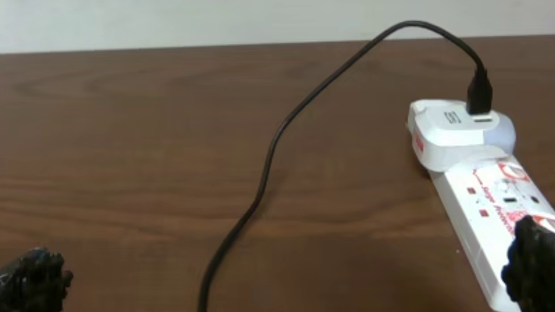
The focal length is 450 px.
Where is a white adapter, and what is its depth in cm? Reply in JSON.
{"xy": [464, 143], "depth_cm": 32.4}
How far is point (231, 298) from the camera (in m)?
0.28
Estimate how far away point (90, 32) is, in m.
0.62
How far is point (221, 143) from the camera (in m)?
0.43
